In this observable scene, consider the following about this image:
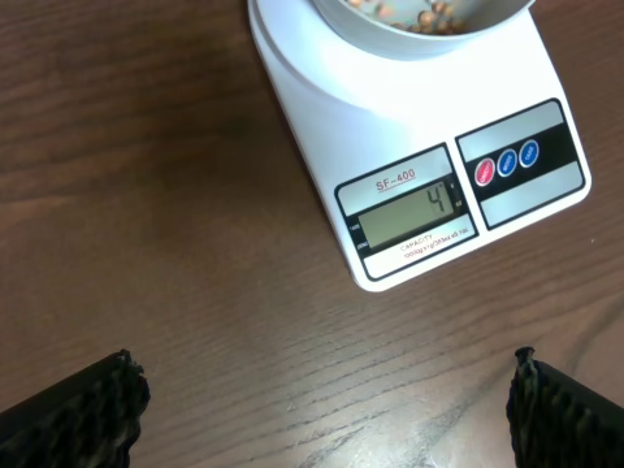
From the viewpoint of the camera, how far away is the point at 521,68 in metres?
0.231

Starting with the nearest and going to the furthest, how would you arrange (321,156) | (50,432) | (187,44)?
(50,432)
(321,156)
(187,44)

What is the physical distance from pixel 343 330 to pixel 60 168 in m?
0.179

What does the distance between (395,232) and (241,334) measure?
0.333ft

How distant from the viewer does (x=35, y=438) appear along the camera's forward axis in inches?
2.75

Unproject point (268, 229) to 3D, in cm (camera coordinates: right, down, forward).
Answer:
(-2.4, -0.3, 23.9)

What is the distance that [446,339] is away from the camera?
24.1cm

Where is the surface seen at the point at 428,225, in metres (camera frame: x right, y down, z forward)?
(0.064, -0.005, 0.228)

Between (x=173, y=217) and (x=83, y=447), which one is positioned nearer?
(x=83, y=447)

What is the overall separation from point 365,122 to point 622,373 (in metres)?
0.217

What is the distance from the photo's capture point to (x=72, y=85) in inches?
9.36

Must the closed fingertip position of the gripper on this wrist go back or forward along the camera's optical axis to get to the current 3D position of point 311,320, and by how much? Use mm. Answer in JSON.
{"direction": "forward", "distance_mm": 142}

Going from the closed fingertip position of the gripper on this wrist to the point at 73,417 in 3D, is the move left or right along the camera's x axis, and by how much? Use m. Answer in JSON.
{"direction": "left", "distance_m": 0.047}

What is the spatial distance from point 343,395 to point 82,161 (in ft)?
0.634

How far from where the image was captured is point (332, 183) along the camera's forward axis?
0.725ft

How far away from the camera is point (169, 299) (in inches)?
9.18

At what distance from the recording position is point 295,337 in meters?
0.236

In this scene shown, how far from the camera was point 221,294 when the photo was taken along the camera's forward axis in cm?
23.5

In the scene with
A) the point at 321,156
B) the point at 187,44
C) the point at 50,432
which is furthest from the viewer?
the point at 187,44

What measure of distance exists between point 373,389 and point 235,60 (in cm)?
20.3

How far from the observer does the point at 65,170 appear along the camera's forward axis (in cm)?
23.4

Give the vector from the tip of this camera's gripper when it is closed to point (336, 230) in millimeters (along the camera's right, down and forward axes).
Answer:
(10, -36, 128)

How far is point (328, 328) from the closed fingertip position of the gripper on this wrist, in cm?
14.4

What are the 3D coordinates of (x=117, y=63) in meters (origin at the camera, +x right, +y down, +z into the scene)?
(-0.109, -0.096, 0.240)

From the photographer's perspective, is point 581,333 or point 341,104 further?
point 581,333

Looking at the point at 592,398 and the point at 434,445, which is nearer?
the point at 592,398

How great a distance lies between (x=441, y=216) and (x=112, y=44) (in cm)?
20.7
